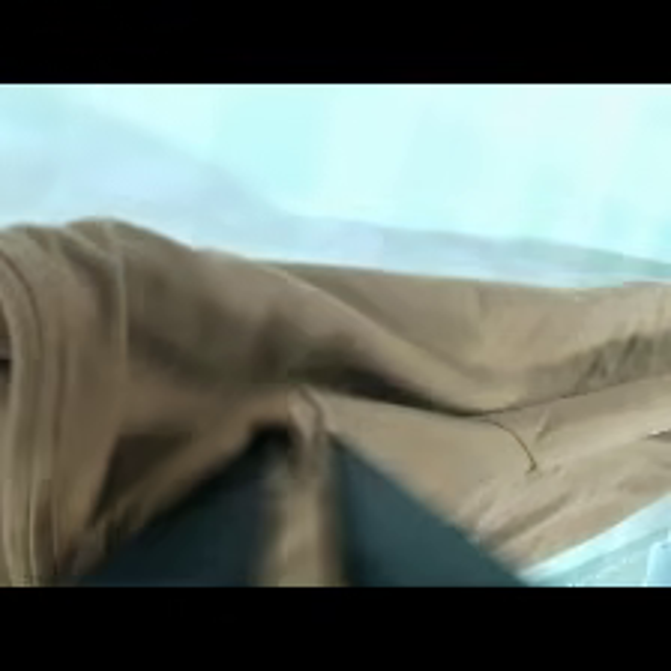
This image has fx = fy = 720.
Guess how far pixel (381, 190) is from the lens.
About 24.6 centimetres
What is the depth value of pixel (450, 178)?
About 26.9 centimetres
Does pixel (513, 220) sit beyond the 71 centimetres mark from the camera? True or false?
False
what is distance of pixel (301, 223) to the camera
About 22.6 centimetres
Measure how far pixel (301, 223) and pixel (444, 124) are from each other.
About 7.2 centimetres
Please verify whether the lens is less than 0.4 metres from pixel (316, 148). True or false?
True
